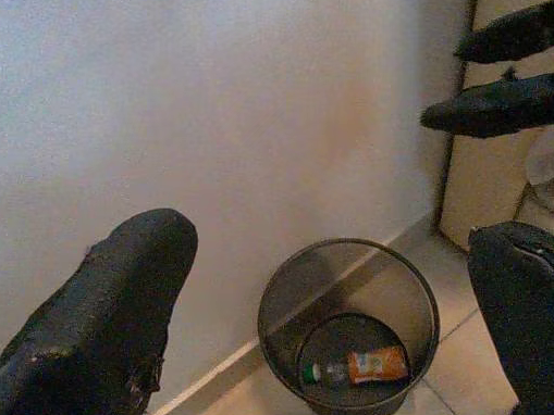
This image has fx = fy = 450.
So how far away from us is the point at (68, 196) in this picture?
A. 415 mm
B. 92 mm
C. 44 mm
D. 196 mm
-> A
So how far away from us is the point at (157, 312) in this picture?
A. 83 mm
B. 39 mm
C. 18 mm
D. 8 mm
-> A
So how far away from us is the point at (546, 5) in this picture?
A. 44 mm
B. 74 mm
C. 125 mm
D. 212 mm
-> D
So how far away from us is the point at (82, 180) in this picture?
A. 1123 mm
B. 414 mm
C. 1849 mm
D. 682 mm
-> B
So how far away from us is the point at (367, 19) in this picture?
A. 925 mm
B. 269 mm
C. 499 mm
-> C
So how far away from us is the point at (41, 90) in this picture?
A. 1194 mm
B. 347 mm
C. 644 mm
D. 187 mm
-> B
